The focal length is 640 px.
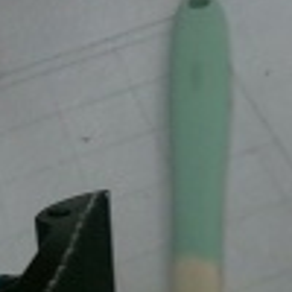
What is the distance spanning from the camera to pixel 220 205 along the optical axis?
0.170 m

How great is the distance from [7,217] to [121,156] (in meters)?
0.036

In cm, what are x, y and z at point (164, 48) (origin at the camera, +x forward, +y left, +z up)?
(21.8, -0.7, 3.2)

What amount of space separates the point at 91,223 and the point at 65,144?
0.332 feet

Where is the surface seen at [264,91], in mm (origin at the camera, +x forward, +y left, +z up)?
(196, -37, 16)

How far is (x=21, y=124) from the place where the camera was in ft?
0.670

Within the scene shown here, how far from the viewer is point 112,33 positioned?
22.6cm

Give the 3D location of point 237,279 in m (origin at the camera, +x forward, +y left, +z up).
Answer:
(0.154, -0.023, -0.033)

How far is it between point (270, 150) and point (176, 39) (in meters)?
0.058

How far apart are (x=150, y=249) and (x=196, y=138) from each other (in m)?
0.039

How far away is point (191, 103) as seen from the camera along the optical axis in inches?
7.73

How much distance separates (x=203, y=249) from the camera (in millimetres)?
161

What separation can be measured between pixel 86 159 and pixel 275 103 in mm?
59

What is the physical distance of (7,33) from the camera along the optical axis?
0.773ft

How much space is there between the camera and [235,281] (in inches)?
6.05

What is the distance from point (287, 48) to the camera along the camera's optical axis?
20.7cm

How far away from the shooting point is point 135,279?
0.159 m
